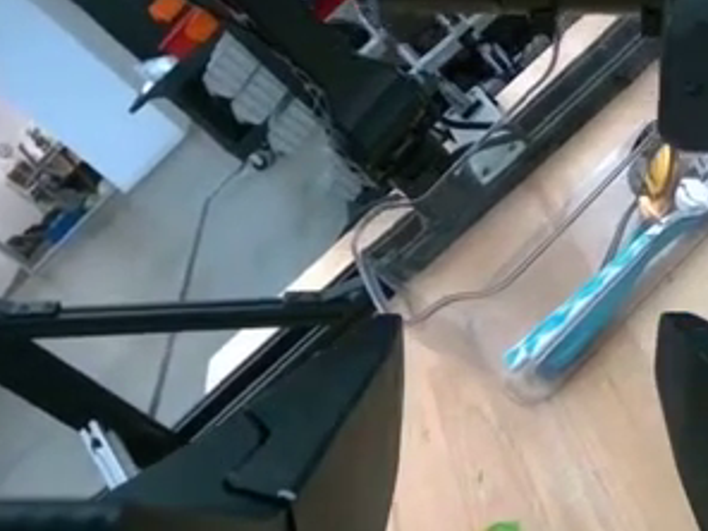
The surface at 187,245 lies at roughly four thousand three hundred eighty-one millimetres from the camera.
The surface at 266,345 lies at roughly seven hundred seventy-six millimetres from the camera.
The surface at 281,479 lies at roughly sixty-four millimetres from the camera.
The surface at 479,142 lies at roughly six hundred three millimetres from the camera.
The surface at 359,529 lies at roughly eighty-three millimetres from the camera.
